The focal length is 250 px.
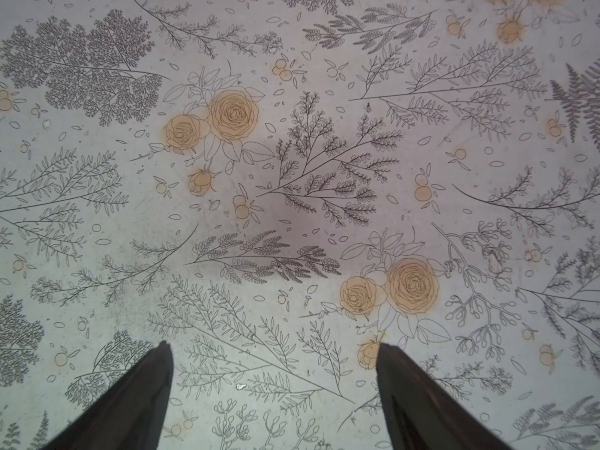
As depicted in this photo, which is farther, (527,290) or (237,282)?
(527,290)

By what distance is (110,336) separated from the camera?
17.1 centimetres

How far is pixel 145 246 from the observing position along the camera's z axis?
7.04 inches

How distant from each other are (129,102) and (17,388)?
214 millimetres

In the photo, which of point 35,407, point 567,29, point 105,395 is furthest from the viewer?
point 567,29

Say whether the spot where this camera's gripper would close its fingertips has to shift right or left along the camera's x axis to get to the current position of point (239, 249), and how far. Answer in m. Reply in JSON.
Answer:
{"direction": "left", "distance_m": 0.037}

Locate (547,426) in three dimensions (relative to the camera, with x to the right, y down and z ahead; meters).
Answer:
(0.176, 0.135, 0.207)

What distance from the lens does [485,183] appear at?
8.49 inches

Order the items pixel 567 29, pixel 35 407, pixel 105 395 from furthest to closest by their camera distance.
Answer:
pixel 567 29, pixel 35 407, pixel 105 395

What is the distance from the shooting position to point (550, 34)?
23.2cm

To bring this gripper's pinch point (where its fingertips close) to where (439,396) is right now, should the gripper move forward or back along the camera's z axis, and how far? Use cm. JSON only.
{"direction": "back", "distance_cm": 2.1}

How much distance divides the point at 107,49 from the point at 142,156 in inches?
3.51

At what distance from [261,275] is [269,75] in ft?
0.485

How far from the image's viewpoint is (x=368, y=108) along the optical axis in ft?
0.682

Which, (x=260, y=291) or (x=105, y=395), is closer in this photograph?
(x=105, y=395)

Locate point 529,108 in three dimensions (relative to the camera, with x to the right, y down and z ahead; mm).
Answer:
(183, -88, 225)

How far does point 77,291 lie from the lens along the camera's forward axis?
0.558 ft

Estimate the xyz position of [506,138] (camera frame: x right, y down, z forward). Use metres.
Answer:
(0.162, -0.065, 0.220)

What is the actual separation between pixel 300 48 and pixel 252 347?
0.727 feet

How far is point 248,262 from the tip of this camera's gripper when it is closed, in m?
0.100

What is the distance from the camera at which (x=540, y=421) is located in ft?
0.677

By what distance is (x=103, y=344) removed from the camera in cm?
17.0

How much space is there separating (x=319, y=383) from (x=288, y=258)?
8.7 cm

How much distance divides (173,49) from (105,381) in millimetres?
243

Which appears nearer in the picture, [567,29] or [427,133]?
[427,133]

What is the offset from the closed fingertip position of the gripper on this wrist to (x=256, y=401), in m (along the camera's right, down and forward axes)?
(-0.022, 0.070, 0.087)

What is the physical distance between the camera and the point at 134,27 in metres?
0.188
